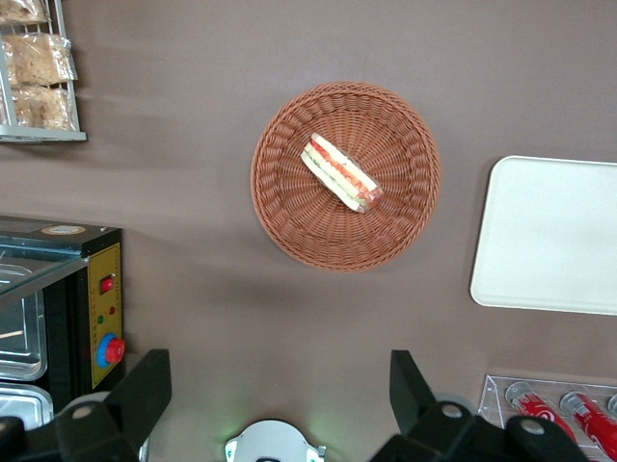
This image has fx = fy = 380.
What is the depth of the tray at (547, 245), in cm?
67.8
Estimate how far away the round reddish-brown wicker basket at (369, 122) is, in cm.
58.7
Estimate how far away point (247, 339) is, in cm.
70.3
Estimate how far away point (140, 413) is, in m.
0.12
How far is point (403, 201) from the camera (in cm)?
62.2
